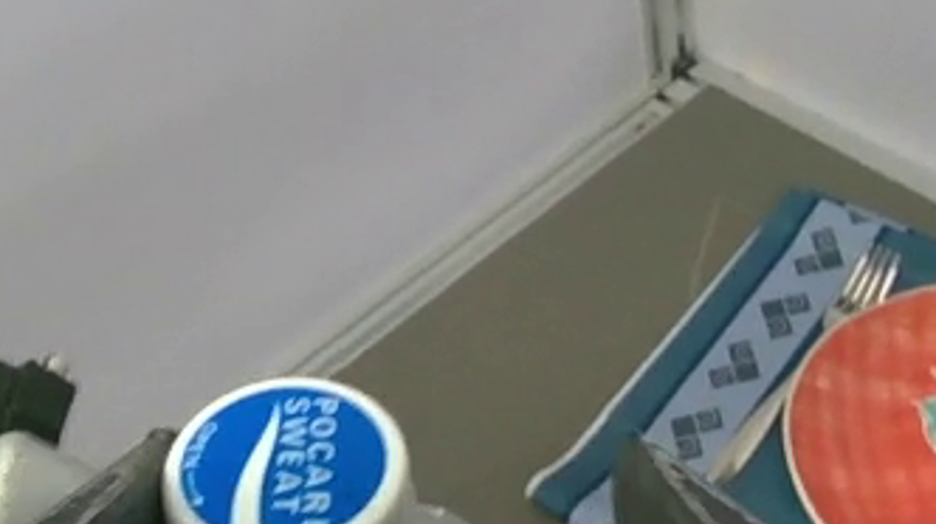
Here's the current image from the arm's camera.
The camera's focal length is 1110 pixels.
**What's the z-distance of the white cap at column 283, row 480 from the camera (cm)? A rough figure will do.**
around 13 cm

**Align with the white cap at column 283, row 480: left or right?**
left

